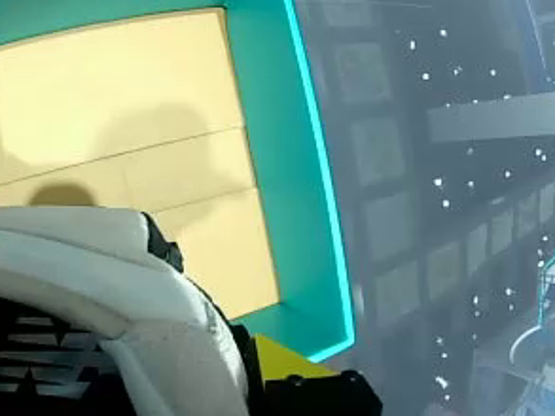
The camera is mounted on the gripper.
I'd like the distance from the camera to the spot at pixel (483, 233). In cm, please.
It's roughly 66.7 cm from the lens.
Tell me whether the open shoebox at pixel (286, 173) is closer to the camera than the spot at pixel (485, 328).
yes
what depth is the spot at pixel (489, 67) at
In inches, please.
25.6 in, roughly.
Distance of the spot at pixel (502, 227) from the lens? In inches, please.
It's roughly 27.4 in from the lens.
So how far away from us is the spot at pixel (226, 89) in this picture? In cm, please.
Depth: 42.3 cm.
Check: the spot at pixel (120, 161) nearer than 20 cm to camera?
no
